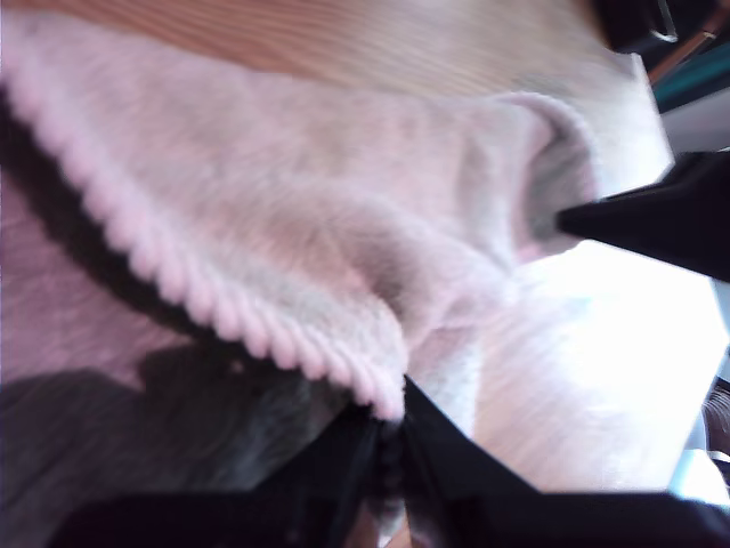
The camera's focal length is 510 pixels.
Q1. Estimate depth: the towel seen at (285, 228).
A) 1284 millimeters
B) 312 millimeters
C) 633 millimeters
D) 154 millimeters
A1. D

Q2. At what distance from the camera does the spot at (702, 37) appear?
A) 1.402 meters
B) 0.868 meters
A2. B

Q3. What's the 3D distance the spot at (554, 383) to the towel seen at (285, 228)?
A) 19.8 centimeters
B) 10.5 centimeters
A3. A

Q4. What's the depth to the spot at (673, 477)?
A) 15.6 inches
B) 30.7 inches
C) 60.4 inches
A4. A

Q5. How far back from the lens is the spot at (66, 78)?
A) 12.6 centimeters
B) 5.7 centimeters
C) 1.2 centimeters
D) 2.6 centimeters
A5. A

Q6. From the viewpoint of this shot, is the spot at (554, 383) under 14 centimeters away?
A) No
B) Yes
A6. A

